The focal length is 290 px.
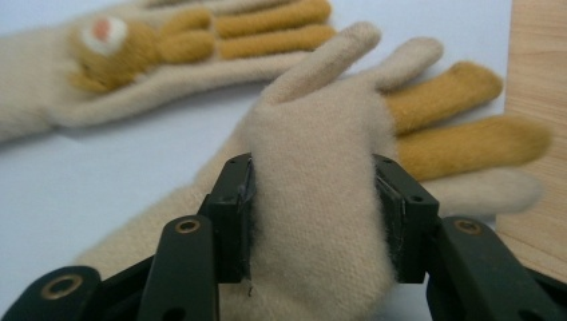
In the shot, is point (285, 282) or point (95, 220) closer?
point (285, 282)

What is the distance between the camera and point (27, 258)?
115 millimetres

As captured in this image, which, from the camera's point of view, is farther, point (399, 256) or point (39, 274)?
point (39, 274)

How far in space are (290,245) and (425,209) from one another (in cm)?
3.6

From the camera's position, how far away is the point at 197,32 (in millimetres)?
144

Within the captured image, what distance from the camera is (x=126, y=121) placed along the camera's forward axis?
146 millimetres

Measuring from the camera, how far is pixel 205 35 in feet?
0.469

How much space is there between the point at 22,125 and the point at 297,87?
0.128 metres

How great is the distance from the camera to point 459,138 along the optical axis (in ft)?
0.385

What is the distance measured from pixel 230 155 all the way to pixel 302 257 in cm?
5.3

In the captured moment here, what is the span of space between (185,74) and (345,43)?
2.97 inches

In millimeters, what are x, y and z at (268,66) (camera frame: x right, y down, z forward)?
(-7, -47, 144)

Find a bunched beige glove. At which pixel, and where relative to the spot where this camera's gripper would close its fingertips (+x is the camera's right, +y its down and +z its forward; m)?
(314,201), offset (0.000, 0.005, -0.030)

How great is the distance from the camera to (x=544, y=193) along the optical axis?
5.25 inches

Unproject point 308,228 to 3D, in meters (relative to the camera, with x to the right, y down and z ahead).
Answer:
(0.007, 0.019, 0.079)

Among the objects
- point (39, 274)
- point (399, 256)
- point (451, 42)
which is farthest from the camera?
point (451, 42)

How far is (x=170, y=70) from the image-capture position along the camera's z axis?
0.462 ft

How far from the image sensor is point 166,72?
0.460 ft
